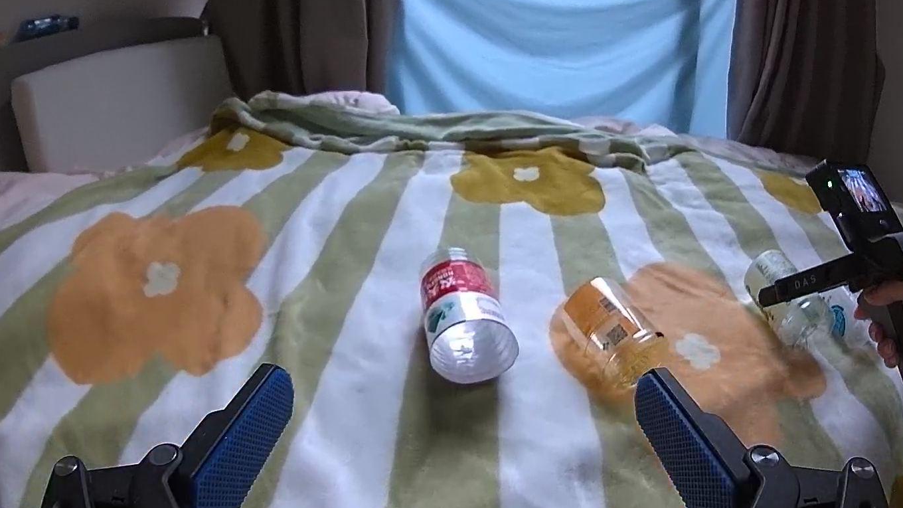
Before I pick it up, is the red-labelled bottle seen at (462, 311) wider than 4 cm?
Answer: Yes
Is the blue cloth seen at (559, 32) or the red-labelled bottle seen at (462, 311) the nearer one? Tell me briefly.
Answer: Closer: the red-labelled bottle
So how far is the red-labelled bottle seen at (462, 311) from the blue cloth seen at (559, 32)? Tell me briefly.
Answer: About 105.3 cm apart.
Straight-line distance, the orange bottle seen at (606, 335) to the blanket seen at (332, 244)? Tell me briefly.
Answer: Best guess: 32.3 cm.
